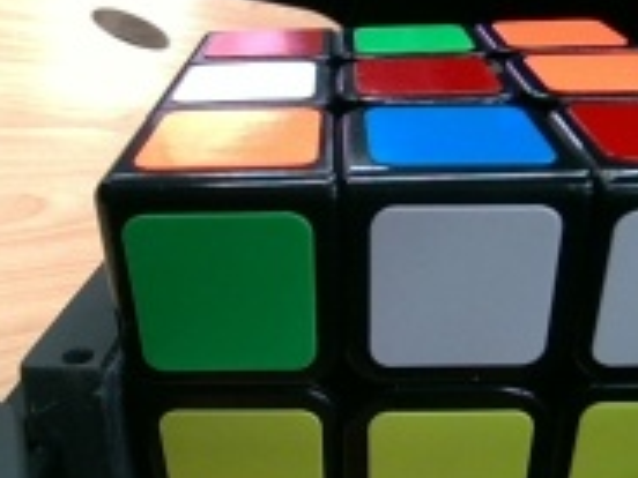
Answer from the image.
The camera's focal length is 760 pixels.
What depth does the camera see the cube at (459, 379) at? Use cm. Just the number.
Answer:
7.4
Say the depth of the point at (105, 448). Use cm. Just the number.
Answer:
7.4
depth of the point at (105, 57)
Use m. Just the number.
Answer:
0.426
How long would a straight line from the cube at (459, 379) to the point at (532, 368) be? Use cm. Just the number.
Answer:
0.7
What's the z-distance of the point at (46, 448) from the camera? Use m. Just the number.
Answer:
0.074
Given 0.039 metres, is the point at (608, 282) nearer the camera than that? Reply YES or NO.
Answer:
NO
